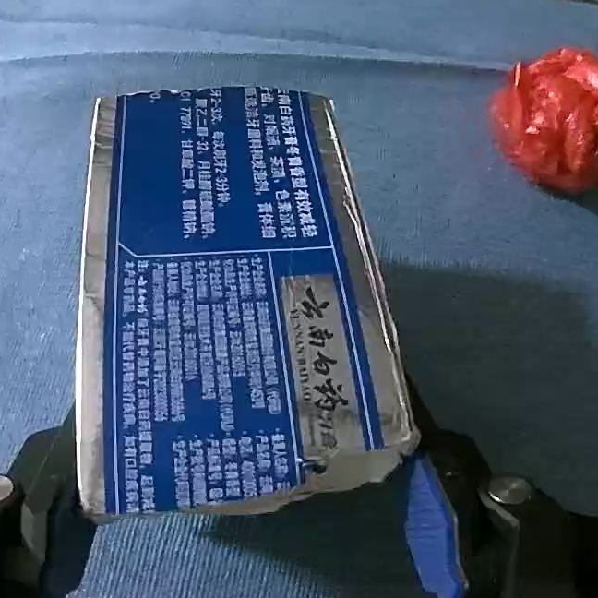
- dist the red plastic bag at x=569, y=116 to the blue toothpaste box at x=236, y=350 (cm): 16
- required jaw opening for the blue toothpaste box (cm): 5
